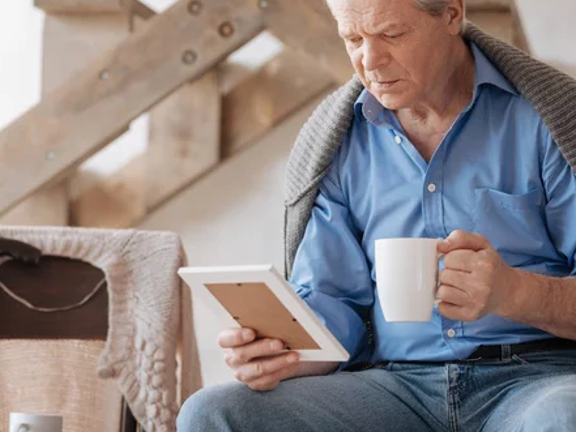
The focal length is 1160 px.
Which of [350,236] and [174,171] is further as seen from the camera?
[174,171]

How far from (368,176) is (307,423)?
44cm

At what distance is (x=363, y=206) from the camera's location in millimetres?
1749

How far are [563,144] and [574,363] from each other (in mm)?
299

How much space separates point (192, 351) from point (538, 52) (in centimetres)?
138

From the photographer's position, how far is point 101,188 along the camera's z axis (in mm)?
3271

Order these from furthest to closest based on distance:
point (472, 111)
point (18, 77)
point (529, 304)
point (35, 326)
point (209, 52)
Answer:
point (18, 77) > point (209, 52) > point (35, 326) > point (472, 111) > point (529, 304)

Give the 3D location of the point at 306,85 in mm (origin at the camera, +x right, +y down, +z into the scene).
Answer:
(50, -356, 3171)

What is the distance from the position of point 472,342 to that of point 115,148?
1933 mm

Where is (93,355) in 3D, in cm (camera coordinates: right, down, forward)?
(-39, 28, 233)

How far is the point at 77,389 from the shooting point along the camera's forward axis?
234 centimetres

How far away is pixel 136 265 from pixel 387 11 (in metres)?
0.84

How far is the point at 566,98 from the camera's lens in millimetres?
1635

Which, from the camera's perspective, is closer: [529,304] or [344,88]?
[529,304]

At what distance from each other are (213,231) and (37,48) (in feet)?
2.63

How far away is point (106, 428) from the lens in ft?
7.66

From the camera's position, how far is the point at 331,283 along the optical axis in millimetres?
1710

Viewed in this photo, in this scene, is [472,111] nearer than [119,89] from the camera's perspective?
Yes

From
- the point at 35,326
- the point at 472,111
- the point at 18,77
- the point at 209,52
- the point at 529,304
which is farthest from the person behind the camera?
the point at 18,77

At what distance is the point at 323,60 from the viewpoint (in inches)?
111

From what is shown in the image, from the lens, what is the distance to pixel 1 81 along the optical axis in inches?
136

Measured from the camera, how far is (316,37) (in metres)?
2.84

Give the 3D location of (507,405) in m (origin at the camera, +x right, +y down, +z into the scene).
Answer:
(0.28, 0.24, 1.49)
